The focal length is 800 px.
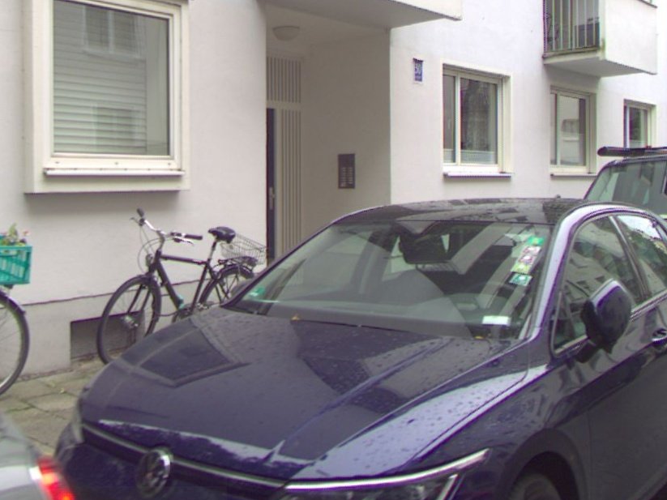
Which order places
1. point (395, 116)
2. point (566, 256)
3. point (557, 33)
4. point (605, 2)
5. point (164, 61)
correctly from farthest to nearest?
1. point (557, 33)
2. point (605, 2)
3. point (395, 116)
4. point (164, 61)
5. point (566, 256)

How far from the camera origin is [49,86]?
5937 millimetres

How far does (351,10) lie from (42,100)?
4.05 m

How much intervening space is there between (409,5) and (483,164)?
3.56m

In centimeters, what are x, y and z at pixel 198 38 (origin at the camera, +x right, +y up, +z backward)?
(-117, 178, -688)

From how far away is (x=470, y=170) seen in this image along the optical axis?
10.9m

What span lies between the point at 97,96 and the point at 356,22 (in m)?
3.64

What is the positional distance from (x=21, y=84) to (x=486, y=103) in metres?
8.18

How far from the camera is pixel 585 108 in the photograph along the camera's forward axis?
14958mm

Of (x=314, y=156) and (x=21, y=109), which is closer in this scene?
(x=21, y=109)

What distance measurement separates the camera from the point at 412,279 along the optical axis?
4.81 meters

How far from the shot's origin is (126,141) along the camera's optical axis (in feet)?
21.7

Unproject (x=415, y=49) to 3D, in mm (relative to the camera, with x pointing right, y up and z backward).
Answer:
(939, 2290, -9836)

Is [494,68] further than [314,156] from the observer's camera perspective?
Yes

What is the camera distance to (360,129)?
32.0ft

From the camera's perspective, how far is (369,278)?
4.84 metres

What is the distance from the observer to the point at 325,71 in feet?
32.8

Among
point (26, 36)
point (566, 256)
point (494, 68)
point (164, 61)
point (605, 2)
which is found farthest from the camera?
point (605, 2)

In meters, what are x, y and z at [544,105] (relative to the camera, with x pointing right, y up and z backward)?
(3.08, 2.12, -12.93)

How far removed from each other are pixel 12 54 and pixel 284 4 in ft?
10.7

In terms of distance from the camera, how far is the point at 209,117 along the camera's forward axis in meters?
7.06

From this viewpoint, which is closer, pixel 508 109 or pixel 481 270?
pixel 481 270

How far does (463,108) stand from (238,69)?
4.56 meters
